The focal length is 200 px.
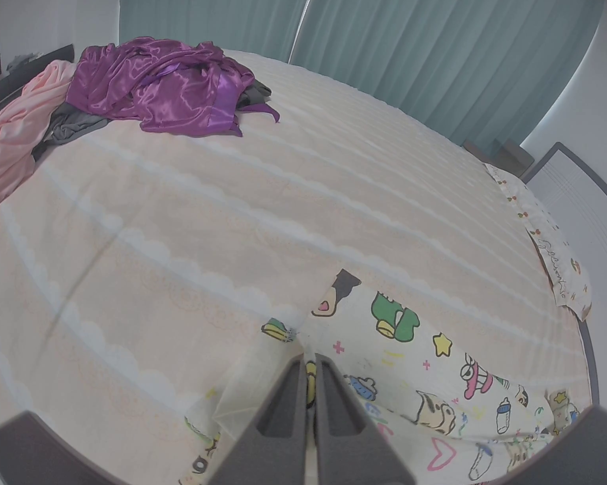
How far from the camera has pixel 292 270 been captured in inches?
6.33

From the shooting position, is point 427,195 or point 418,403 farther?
point 427,195

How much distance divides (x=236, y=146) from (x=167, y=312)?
0.213 metres

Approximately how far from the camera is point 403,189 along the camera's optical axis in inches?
11.94

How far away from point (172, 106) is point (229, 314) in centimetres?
29.4

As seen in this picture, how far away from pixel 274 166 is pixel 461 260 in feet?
0.922

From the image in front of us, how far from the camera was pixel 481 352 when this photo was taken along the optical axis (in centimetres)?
15.9

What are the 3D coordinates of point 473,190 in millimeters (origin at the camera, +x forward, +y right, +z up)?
(466, 480, 153)

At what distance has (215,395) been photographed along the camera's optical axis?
0.306 feet

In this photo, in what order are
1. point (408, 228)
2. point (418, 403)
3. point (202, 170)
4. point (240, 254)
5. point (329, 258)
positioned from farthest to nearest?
point (408, 228), point (202, 170), point (329, 258), point (240, 254), point (418, 403)

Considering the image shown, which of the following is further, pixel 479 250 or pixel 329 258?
pixel 479 250

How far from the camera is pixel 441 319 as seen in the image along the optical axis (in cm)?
17.1

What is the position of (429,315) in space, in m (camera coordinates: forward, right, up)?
(0.169, 0.121, -0.070)

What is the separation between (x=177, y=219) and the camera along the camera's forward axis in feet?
0.522

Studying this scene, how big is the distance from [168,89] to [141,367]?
1.108 feet

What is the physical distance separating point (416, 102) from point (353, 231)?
1.376 meters

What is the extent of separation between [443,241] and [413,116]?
1.306 m

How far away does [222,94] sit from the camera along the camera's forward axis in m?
0.247

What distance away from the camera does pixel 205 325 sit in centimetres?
11.8

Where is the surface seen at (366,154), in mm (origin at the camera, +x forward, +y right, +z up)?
(340, 111, 158)

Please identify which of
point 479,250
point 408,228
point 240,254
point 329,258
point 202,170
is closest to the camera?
point 240,254

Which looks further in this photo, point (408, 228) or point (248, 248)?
point (408, 228)

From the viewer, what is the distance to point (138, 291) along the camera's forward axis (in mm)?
116
